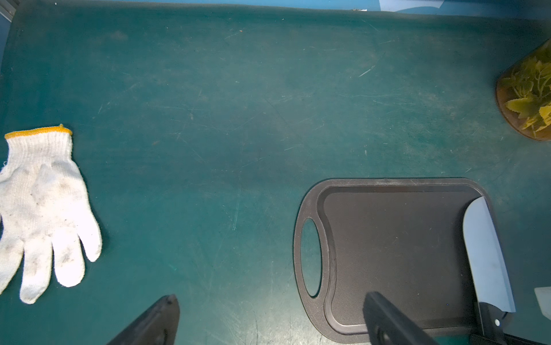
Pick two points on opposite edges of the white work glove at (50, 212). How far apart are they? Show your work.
Actual size ≈ 18.2 cm
Edges: (50, 127), (50, 276)
Apparent size = 276 − 127 = 149 px
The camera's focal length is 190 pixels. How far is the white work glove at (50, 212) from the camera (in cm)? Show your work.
Depth = focal length × actual size ÷ apparent size = 190 × 18.2 ÷ 149 = 23.2 cm
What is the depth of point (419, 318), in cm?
26.1
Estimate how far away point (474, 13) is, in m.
0.38
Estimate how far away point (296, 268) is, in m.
0.26
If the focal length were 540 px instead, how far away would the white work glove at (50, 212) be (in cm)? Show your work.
Depth = focal length × actual size ÷ apparent size = 540 × 18.2 ÷ 149 = 66.0 cm
